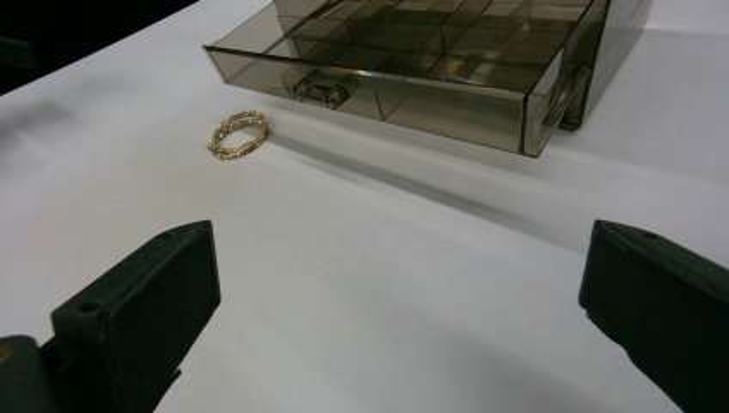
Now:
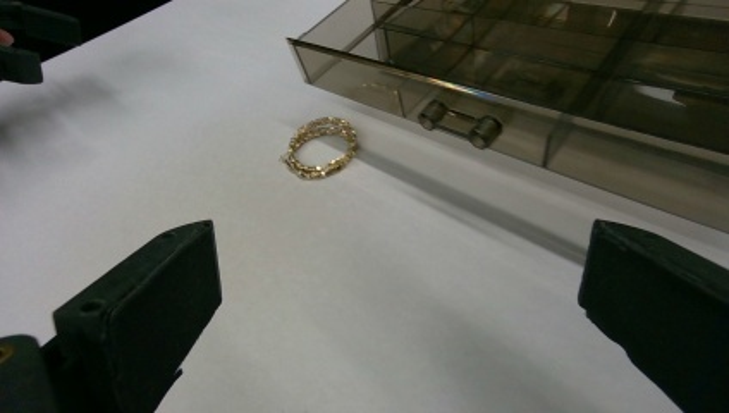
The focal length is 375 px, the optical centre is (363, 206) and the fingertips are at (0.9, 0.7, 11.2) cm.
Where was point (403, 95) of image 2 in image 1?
[286, 79]
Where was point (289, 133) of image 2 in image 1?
[214, 126]
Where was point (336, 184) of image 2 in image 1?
[247, 161]
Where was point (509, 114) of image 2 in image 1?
[352, 82]
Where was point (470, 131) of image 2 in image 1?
[325, 97]
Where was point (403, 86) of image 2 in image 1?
[286, 72]
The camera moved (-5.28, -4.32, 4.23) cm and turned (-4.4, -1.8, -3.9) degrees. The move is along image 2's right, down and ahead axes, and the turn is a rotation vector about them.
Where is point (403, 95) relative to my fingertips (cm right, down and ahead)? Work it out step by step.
Same point in image 1: (286, 79)
Lens distortion: small
With the camera's turn undone = (286, 79) rotated by (4.4, 1.8, 3.9) degrees = (306, 42)
Disparity in x = 306 - 403 = -97 px
Pixels from centre = 306 - 363 = -57 px
Depth = (focal length * move right - pixels from centre * move ahead) / disparity = (375 * (-5.28) - (-57) * 4.23) / (-97) = (-1980 - (-241.11)) / (-97) = -1738.89 / (-97) = 17.9 cm
Right of the camera = (x - centre x) * depth / focal length = (403 - 363) * 17.9 / 375 = 1.9 cm
Down from the camera = (y - centre y) * depth / focal length = (95 - 206) * 17.9 / 375 = -5.3 cm
Offset = (right, down, depth) - fingertips = (1.9, -5.3, 17.9) - (0.9, 0.7, 11.2) = (1.0, -6.0, 6.7) cm
Would the fingertips close on that exact spot? no
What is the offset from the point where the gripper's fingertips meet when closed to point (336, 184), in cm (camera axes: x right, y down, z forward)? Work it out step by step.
Same point in image 1: (247, 161)
Lens distortion: small
With the camera's turn undone = (247, 161) rotated by (4.4, 1.8, 3.9) degrees = (263, 125)
Disparity in x = 263 - 336 = -73 px
Pixels from centre = 263 - 363 = -100 px
Depth = (focal length * move right - pixels from centre * move ahead) / disparity = (375 * (-5.28) - (-100) * 4.23) / (-73) = (-1980 - (-423)) / (-73) = -1557 / (-73) = 21.3 cm
Right of the camera = (x - centre x) * depth / focal length = (336 - 363) * 21.3 / 375 = -1.5 cm
Down from the camera = (y - centre y) * depth / focal length = (184 - 206) * 21.3 / 375 = -1.2 cm
Offset = (right, down, depth) - fingertips = (-1.5, -1.2, 21.3) - (0.9, 0.7, 11.2) = (-2.4, -1.9, 10.1) cm
Would the fingertips close on that exact spot? no
